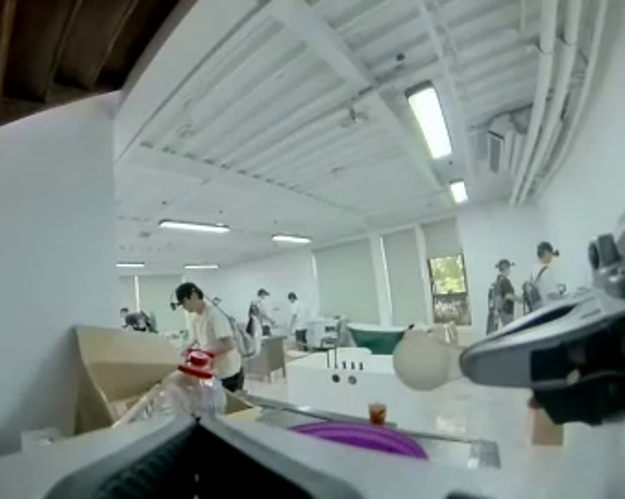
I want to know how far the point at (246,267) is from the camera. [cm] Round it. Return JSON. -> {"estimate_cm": 539}
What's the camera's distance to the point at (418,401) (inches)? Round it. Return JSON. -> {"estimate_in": 108}
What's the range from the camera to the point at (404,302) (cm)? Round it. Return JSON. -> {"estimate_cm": 539}
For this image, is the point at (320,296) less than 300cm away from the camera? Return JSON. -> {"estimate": false}
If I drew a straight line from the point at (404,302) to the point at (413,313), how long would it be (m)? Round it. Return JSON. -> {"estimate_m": 0.26}
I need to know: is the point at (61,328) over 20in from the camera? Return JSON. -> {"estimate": true}
